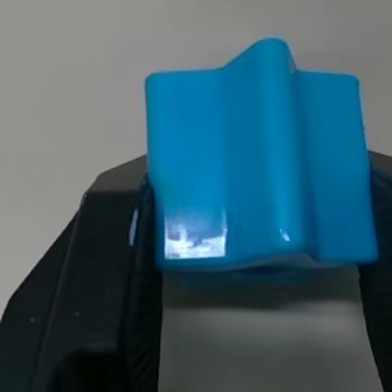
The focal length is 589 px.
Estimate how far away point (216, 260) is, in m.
0.076
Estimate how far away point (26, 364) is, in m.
0.058
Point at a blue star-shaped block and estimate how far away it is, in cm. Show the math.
Location: (259, 156)
Edge pixels: (247, 48), (268, 264)
Span in the image = √((268 - 247)² + (264 - 48)²) = 217 px
Real span ≈ 2.9 cm
Distance = focal length · real span / span in the image = 589 · 2.9 / 217 = 7.9 cm
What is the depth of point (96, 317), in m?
0.061
